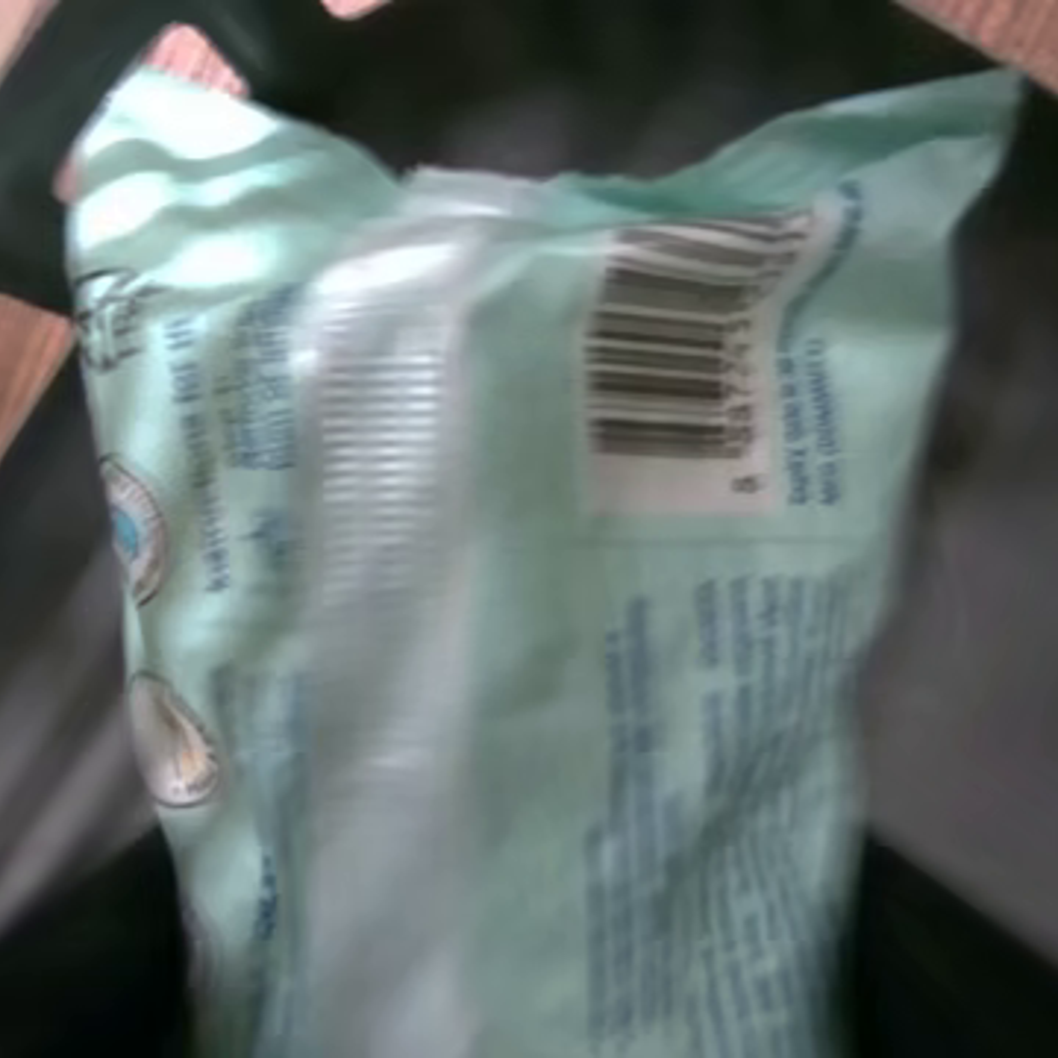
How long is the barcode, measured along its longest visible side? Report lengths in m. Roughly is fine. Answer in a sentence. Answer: Measured along its longest side, the barcode is about 0.02m.
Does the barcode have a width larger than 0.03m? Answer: No.
